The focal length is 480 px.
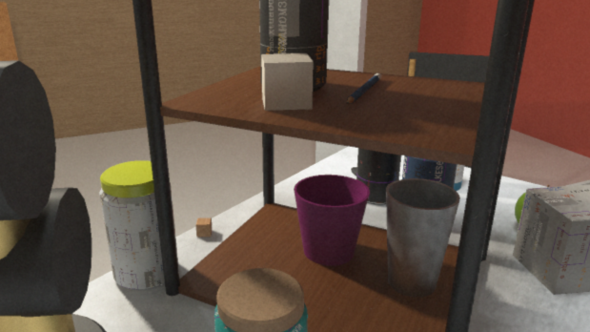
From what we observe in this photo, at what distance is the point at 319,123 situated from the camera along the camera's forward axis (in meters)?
0.416

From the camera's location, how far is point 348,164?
0.906m

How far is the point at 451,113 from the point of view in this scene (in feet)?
1.462

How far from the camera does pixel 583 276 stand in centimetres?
55.9

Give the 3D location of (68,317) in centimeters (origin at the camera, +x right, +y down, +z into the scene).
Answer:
(-19.1, 12.7, 39.5)

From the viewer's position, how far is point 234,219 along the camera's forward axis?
2.323 feet

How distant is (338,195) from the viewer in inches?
24.76

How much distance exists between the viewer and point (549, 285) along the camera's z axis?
569mm

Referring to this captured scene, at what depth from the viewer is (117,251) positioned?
20.82 inches

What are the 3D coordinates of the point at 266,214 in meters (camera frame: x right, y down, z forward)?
(-0.043, 0.071, 0.707)
